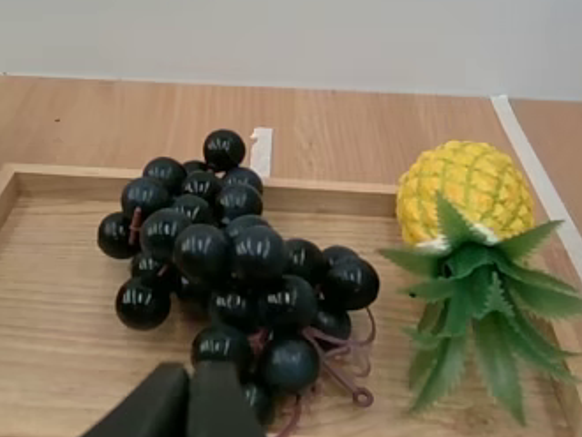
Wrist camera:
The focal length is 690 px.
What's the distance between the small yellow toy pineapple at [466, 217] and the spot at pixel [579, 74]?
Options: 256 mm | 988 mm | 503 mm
256 mm
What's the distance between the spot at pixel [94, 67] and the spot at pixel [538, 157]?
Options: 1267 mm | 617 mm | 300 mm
300 mm
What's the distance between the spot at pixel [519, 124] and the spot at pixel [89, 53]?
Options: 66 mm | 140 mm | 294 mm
294 mm
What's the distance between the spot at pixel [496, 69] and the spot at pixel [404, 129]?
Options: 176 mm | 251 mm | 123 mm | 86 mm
86 mm
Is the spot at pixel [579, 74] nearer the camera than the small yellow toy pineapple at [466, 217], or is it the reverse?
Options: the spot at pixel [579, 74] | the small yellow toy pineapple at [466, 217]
the small yellow toy pineapple at [466, 217]
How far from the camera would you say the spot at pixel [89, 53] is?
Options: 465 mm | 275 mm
465 mm
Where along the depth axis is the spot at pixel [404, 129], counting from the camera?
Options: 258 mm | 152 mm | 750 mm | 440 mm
440 mm
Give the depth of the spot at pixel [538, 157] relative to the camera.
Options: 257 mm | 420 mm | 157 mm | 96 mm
420 mm
